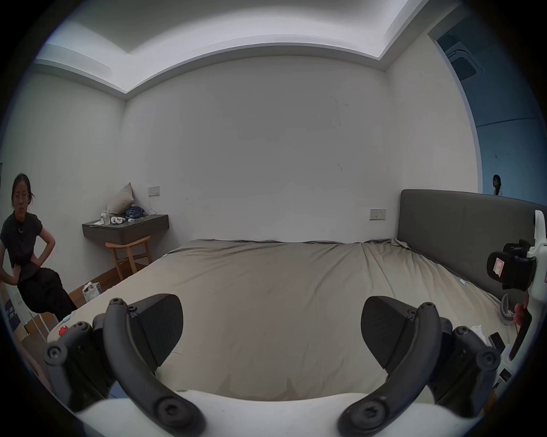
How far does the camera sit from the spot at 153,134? Depth: 50.3 inches.
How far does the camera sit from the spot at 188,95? Depth: 46.7 inches.
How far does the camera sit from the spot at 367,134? Depth: 45.9 inches.
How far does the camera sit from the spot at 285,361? Depth: 13.0 inches.
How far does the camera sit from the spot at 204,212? Depth: 54.9 inches.
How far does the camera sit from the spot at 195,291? Depth: 25.4 inches.
